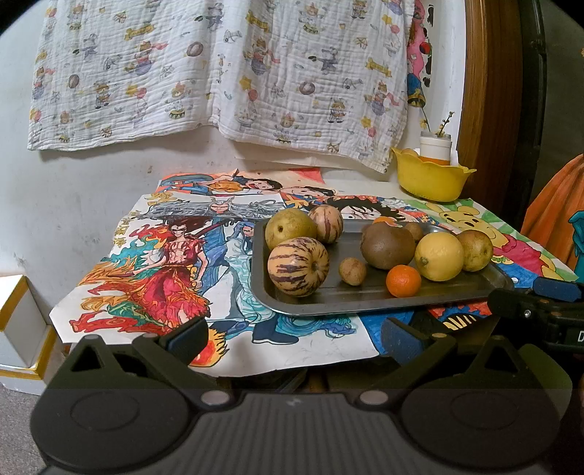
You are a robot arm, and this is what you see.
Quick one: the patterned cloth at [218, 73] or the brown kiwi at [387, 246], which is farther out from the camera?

The patterned cloth.

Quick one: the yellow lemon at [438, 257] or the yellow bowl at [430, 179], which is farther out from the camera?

The yellow bowl.

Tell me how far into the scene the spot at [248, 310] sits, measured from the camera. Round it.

22 centimetres.

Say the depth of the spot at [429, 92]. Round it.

60 centimetres.

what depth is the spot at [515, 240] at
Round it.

43 centimetres.

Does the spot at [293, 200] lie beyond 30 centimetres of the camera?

Yes.

